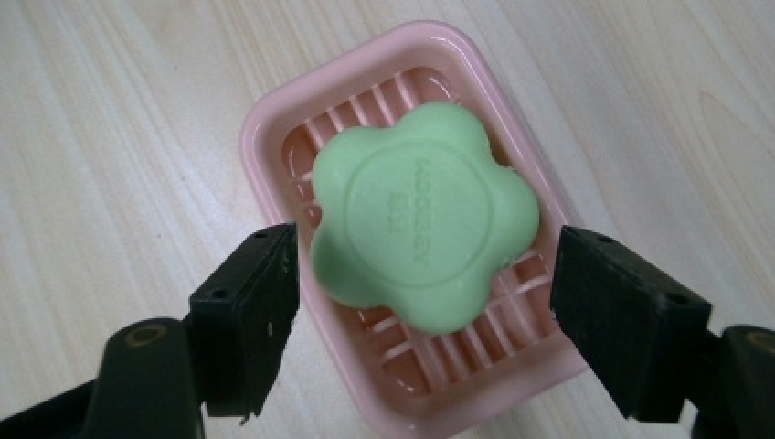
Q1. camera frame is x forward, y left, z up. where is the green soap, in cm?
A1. (10.3, -1.1, -0.1)

